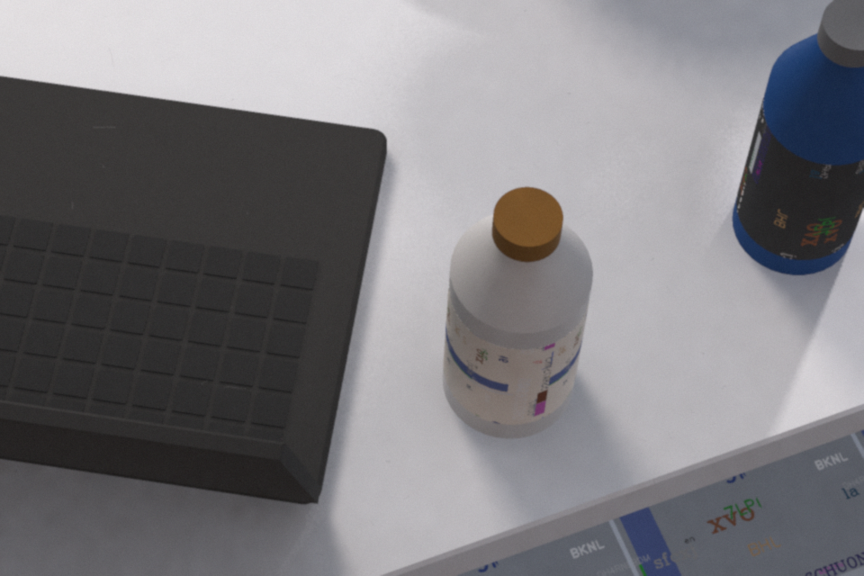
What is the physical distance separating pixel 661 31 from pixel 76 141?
0.31 meters

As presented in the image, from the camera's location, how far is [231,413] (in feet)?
3.49

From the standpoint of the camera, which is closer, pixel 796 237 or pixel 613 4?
pixel 796 237

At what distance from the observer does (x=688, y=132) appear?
3.828 feet

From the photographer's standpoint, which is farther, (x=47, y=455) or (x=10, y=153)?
(x=10, y=153)

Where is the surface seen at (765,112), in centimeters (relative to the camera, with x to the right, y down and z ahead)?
(15.5, -8.2, 104.9)

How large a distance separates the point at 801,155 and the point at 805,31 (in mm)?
181

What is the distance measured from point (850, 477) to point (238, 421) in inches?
32.75

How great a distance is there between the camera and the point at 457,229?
1.13 m

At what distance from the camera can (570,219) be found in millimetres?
1138

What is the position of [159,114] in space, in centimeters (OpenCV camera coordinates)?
(-13.9, -8.8, 114.9)

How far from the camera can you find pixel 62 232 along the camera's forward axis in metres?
1.11

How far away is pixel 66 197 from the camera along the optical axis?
1.12 m

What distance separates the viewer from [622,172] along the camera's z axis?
115.3 cm

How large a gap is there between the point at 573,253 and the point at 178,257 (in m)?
0.22

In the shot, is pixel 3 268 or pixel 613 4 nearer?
pixel 3 268

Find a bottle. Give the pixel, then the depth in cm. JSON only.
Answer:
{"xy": [516, 317], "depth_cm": 98.2}

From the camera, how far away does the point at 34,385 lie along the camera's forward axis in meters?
1.07
